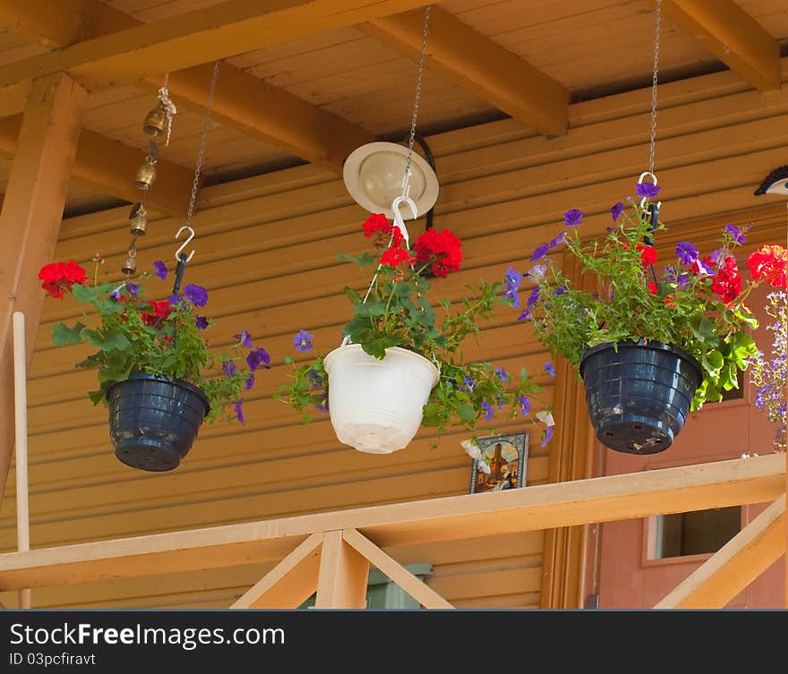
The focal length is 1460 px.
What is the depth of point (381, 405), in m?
3.871
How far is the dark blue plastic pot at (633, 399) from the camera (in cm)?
374.2
